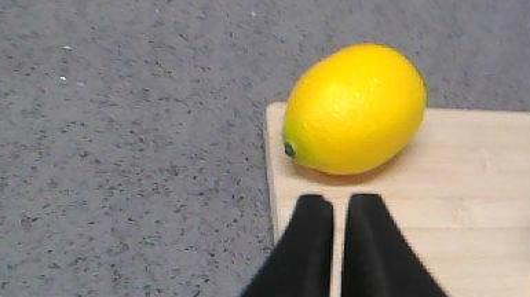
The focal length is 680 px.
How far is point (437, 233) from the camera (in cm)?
36.2
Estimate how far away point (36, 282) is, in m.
0.314
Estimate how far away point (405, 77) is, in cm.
36.4
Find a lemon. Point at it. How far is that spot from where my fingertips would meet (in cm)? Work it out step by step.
Where the fingertips would meet: at (339, 242), depth: about 11.6 cm
Lemon: at (355, 110), depth: about 34.5 cm
Forward = object depth - fingertip depth = 34.5 - 11.6 = 22.9 cm
Right of the fingertips: about 0.7 cm
Down from the fingertips: about -0.2 cm
Distance = sqrt(forward^2 + right^2 + down^2) = sqrt(22.9^2 + 0.7^2 + (-0.2)^2) = 22.9 cm
